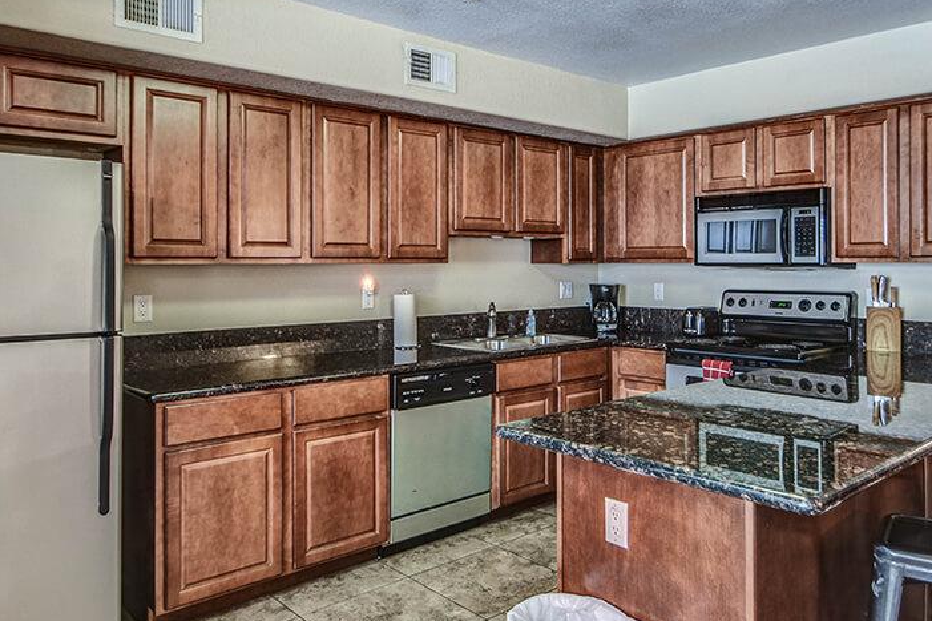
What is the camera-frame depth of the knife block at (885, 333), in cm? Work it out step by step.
Edge pixels: (883, 306), (883, 354)
True size parallel to the image plane: about 24.0 cm
Apparent size = 354 - 306 = 48 px
Focal length: about 760 px
Distance from the camera = focal length * true size / apparent size = 760 * 24.0 / 48 = 380.0 cm
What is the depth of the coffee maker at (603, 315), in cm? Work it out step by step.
Edge pixels: (604, 283), (604, 339)
True size parallel to the image plane: about 39.2 cm
Apparent size = 339 - 283 = 56 px
Distance from the camera = focal length * true size / apparent size = 760 * 39.2 / 56 = 532.0 cm
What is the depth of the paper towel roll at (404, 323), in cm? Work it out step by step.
Edge pixels: (403, 290), (405, 349)
True size parallel to the image plane: about 31.7 cm
Apparent size = sqrt((405 - 403)^2 + (349 - 290)^2) = 59 px
Distance from the camera = focal length * true size / apparent size = 760 * 31.7 / 59 = 408.3 cm
